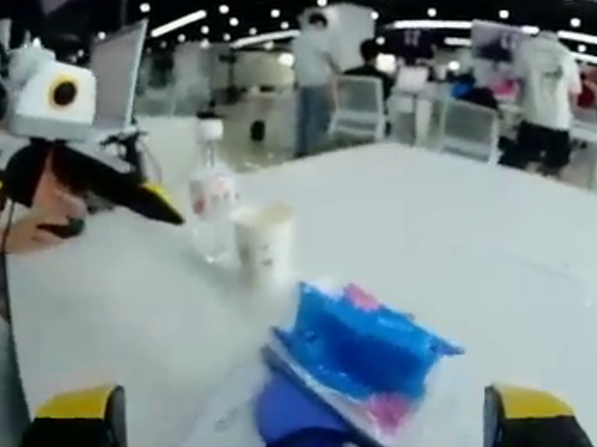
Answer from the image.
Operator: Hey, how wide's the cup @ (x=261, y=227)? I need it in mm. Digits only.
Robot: 61
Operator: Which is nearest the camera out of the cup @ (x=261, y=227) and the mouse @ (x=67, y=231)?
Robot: cup
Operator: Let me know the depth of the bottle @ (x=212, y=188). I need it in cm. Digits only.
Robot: 41.8
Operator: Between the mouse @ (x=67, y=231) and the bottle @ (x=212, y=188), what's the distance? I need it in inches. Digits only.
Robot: 12.0
